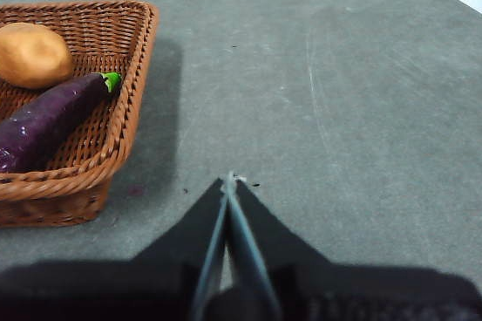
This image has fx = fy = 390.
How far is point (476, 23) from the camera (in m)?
0.544
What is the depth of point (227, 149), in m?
0.327
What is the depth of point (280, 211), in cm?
27.3
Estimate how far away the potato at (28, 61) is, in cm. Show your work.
True span ~ 5.7 cm
Edge pixels: (28, 23), (28, 87)
Span in the image = 87 - 23 = 64 px
Distance from the camera = focal length * true span / span in the image = 390 * 5.7 / 64 = 34.7 cm
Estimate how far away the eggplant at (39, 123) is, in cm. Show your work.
True span ~ 3.6 cm
Edge pixels: (22, 107), (61, 143)
Span in the image = sqrt((61 - 22)**2 + (143 - 107)**2) = 53 px
Distance from the camera = focal length * true span / span in the image = 390 * 3.6 / 53 = 26.5 cm
